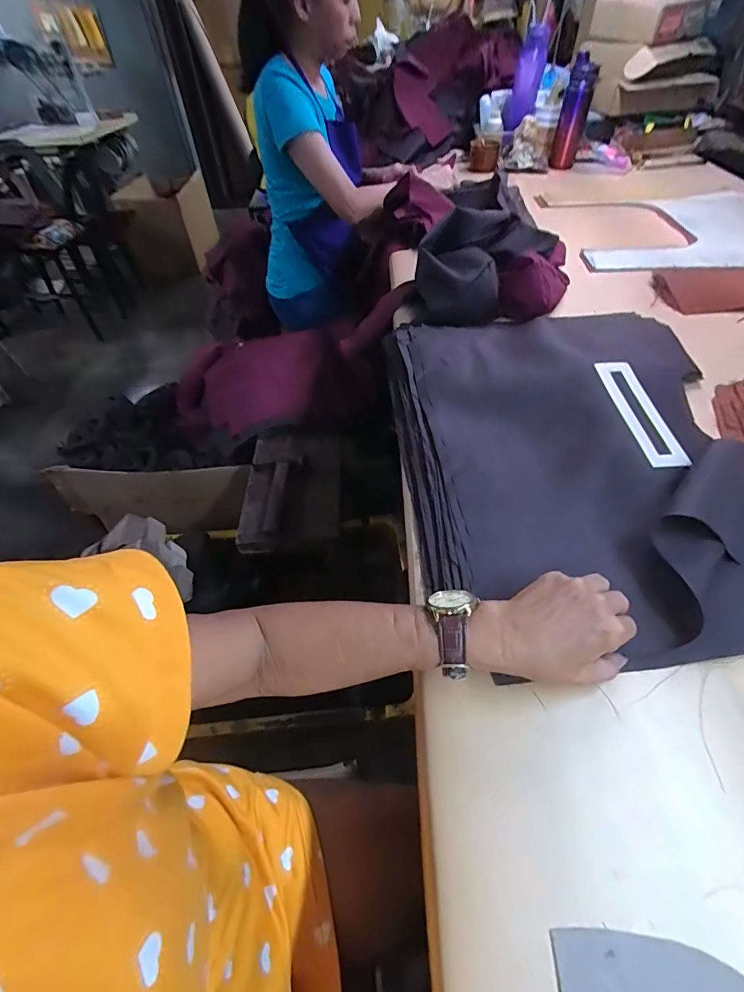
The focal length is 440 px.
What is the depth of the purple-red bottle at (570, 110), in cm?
119.0
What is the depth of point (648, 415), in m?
0.468
